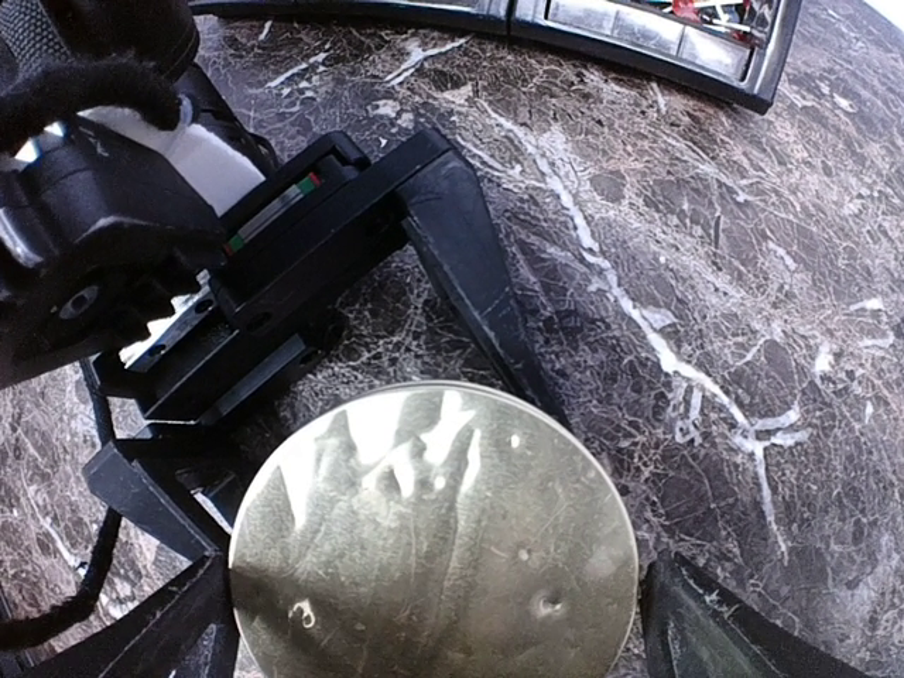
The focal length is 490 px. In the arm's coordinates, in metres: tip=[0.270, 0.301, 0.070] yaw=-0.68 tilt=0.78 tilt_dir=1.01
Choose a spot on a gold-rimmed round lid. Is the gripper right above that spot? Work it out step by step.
Gold-rimmed round lid: pixel (431, 533)
Spot straight below the gripper: (440, 585)
Error right in the image ≈ 0.000 m
Error up in the image ≈ 0.013 m
Image right, in the arm's axes = (cos(yaw), sin(yaw)) = (cos(-0.68), sin(-0.68)) = (0.778, -0.629)
Image up, in the arm's axes = (-sin(yaw), cos(yaw)) = (0.629, 0.778)
Move = error right * image right + error up * image up = 0.000 * (0.778, -0.629) + 0.013 * (0.629, 0.778) = (0.008, 0.010) m
Goal = tip + move = (0.270, 0.301) + (0.008, 0.010) = (0.278, 0.311) m
Distance to move = sqrt(0.008^2 + 0.010^2) = 0.013 m
Lined up (within 0.02 m)? 0.013 < 0.02, so yes
